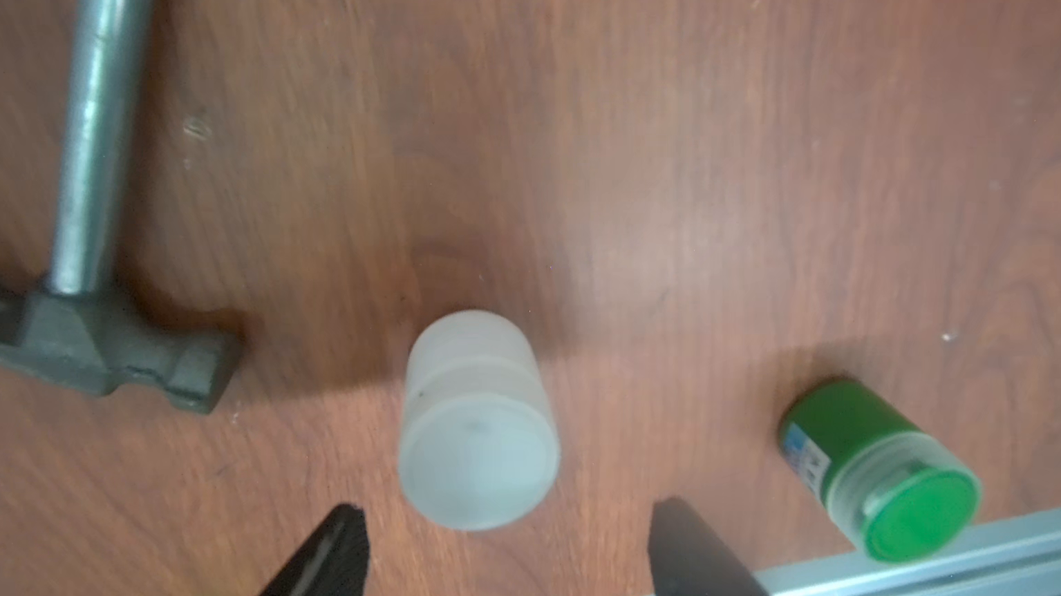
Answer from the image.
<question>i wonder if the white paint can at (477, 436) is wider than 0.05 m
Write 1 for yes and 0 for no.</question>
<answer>0</answer>
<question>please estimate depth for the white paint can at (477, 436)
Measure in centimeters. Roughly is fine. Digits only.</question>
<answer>9</answer>
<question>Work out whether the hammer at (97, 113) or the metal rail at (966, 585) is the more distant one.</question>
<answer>metal rail</answer>
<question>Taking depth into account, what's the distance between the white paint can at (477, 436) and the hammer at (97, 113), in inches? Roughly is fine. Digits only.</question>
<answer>3</answer>
